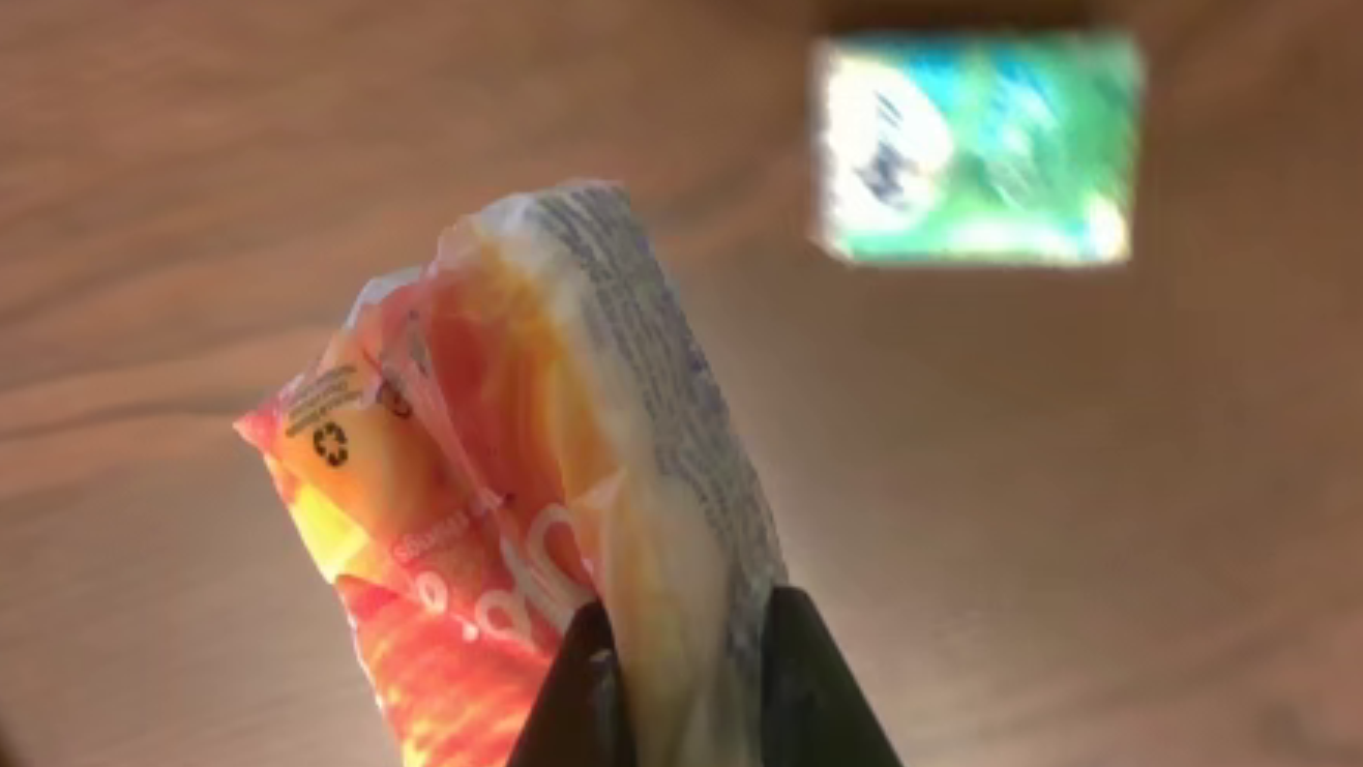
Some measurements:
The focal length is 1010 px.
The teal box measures 7.7 centimetres across.
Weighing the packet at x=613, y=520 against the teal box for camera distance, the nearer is the packet.
